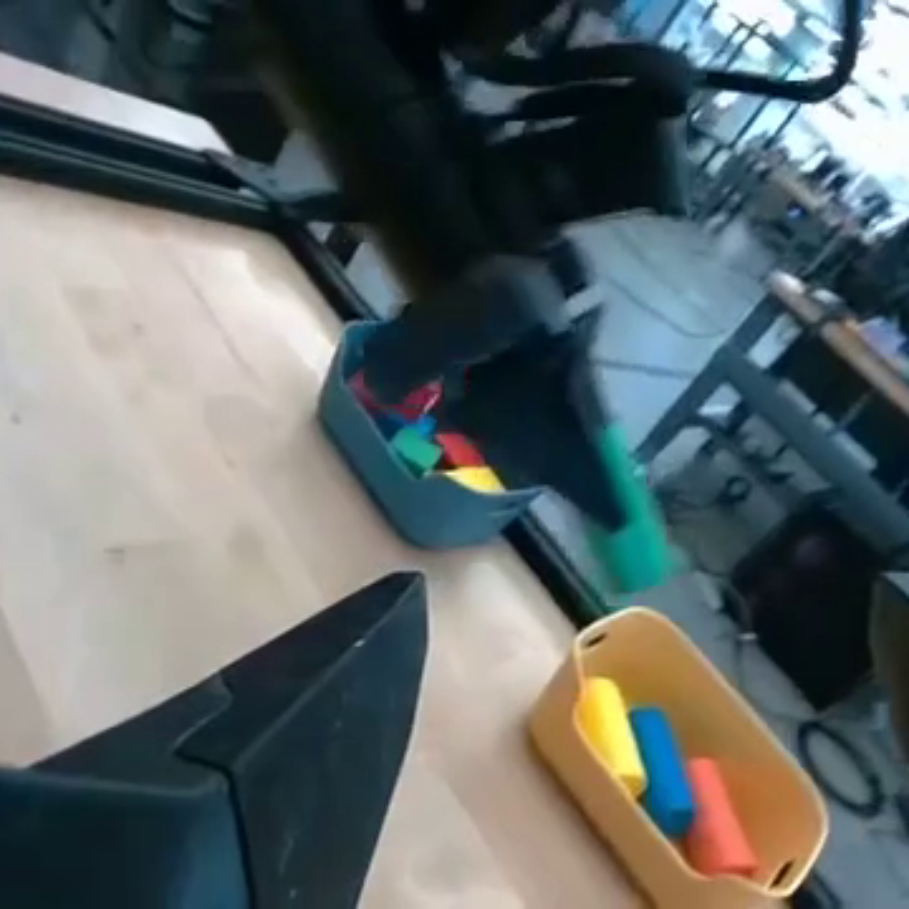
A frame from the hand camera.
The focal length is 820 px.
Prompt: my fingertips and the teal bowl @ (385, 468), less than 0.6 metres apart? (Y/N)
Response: Y

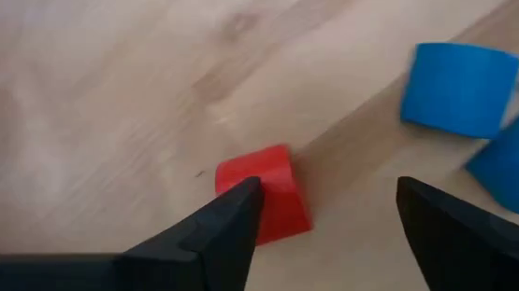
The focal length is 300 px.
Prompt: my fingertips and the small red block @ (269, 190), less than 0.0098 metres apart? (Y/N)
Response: N

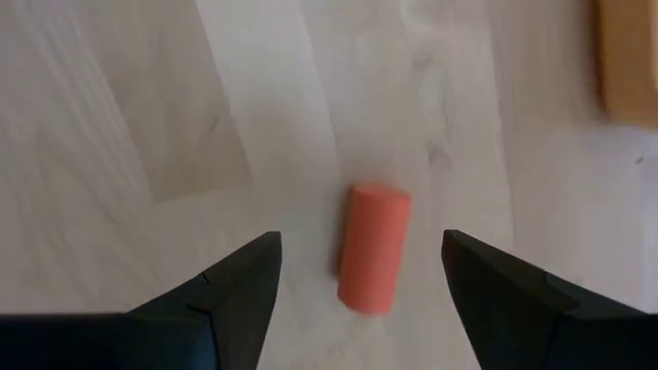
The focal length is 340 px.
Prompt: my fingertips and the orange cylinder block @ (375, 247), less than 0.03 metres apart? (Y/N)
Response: N

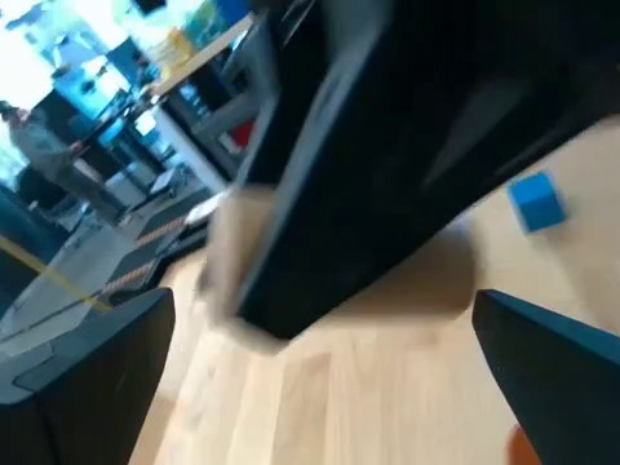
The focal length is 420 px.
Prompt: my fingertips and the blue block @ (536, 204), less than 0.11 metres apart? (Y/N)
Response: N

